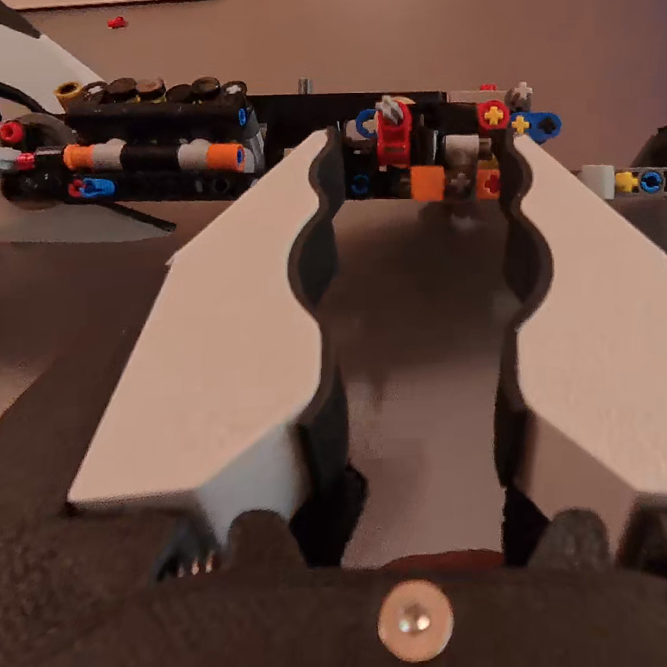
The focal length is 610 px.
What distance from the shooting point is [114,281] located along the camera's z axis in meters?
0.28

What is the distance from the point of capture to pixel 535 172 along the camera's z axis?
0.349 ft

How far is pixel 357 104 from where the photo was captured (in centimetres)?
16.0

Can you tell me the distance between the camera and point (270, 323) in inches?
3.38

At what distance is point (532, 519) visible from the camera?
175mm

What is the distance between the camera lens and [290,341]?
0.273 feet

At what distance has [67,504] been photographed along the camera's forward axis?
0.07m

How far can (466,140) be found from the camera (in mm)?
144
